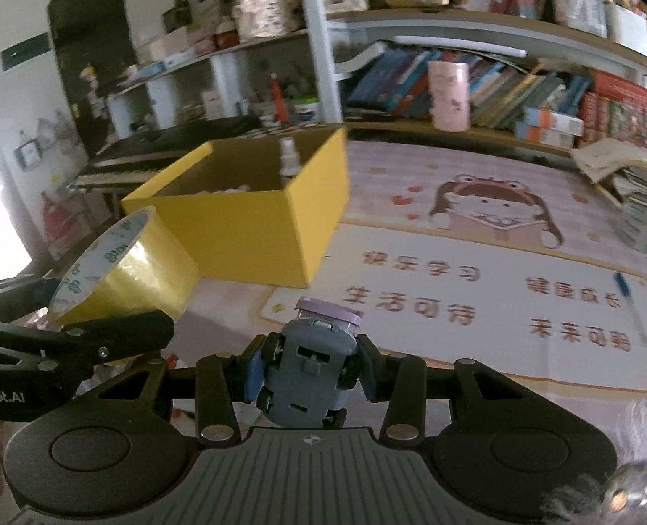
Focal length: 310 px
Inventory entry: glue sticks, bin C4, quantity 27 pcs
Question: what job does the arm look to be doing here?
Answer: Picking up items from a desk

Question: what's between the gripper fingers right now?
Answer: A small grey toy car is between the fingers.

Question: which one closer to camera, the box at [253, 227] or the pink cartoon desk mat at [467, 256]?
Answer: the box

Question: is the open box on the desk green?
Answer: No, the open box on the desk is yellow.

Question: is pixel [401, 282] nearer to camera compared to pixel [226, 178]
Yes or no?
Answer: yes

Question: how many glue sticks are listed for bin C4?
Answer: 27 pcs

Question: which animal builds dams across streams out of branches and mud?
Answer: Beavers build dams from branches and mud.

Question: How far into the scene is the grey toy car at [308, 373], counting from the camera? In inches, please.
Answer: 5 inches

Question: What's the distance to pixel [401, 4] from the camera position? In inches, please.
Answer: 20 inches

